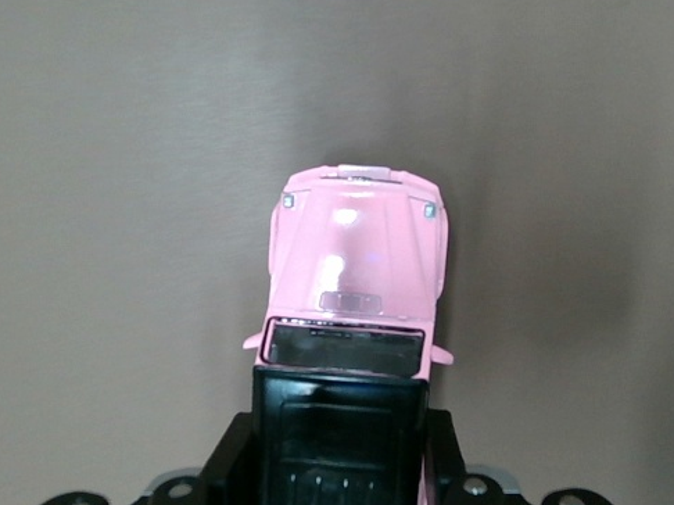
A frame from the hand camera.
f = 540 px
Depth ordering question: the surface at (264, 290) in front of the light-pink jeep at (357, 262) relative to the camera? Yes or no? No.
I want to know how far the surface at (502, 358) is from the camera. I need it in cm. 20.1 cm.
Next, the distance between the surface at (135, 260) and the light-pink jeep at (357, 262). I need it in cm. 9.9 cm.
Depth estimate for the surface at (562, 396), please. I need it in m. 0.202 m.
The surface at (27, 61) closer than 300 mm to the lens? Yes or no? Yes.
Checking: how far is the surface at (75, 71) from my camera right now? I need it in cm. 19.4 cm.
